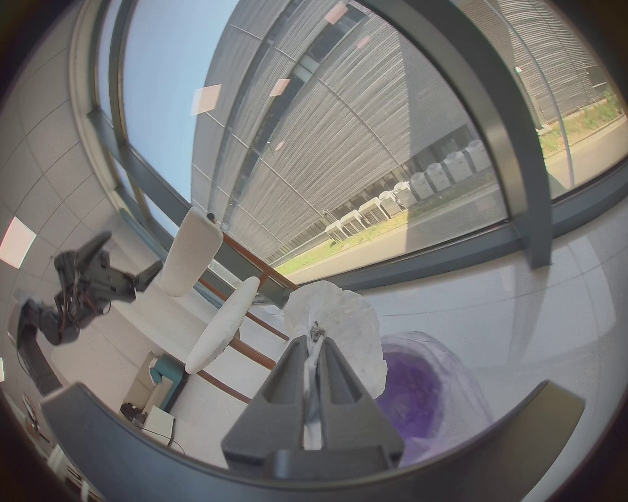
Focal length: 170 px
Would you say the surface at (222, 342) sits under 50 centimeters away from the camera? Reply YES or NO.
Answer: YES
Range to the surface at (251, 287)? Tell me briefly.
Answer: 54.9 centimeters, roughly.
